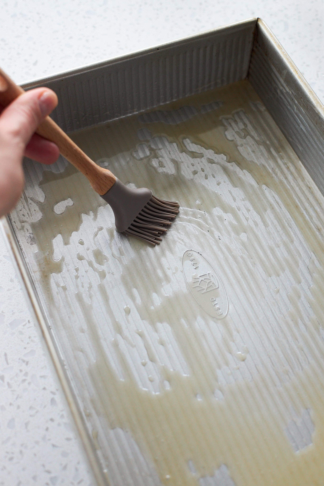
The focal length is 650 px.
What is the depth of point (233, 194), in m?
0.485
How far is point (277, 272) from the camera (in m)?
0.457
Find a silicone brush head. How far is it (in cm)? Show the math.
Pixel: (140, 212)
Edge pixels: (106, 193), (167, 227)
Size in the image = sqrt((167 - 106)**2 + (227 - 193)**2) = 70 px
True size ~ 5.0 cm
Distance from the camera = focal length * true size / size in the image = 650 * 5.0 / 70 = 46.4 cm
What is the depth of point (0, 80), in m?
0.378
